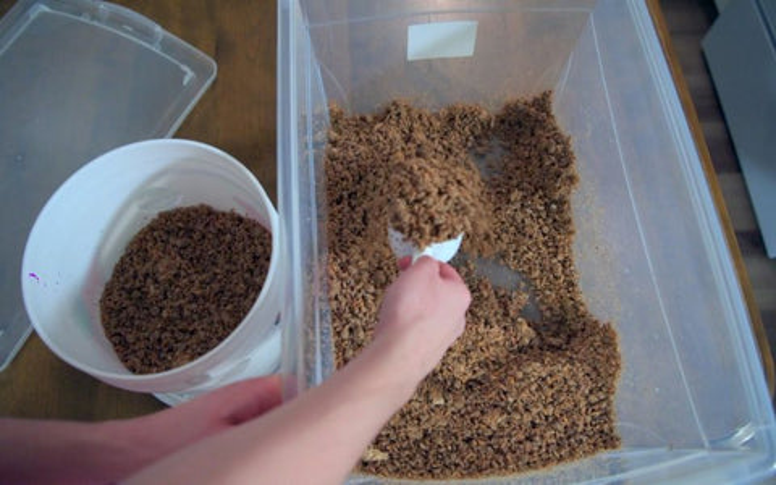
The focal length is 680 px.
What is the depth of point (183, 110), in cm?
82.2
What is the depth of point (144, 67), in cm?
84.6
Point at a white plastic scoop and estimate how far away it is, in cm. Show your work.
Position in the image: (430, 249)
Opposite edges: (388, 241), (456, 249)
Apparent span = sqrt((456 - 388)^2 + (249 - 241)^2) = 68 px
Actual span ≈ 7.1 cm
Depth = focal length * actual span / apparent span = 680 * 7.1 / 68 = 71.0 cm
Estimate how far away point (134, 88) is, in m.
0.844
